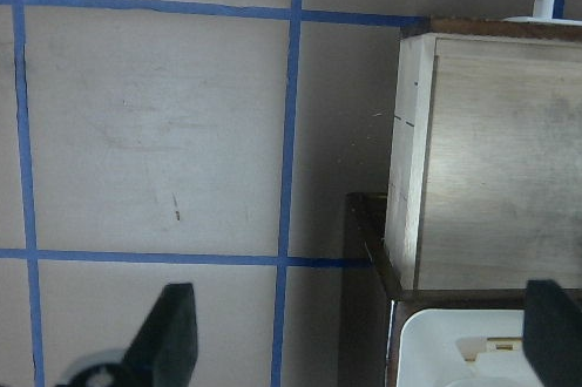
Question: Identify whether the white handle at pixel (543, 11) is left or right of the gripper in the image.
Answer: right

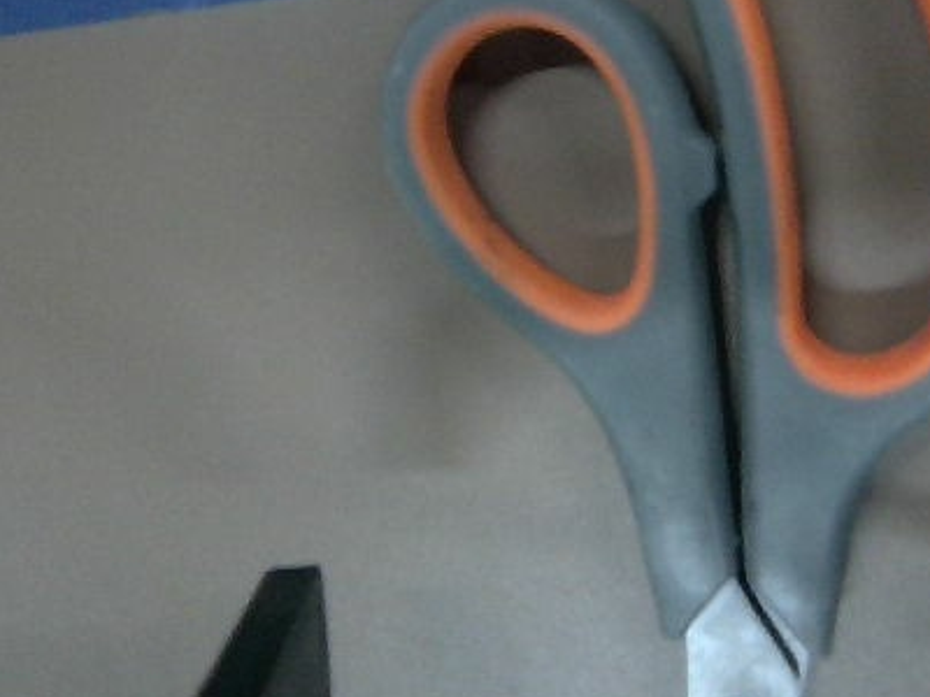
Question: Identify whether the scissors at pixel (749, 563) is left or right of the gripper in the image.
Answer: right

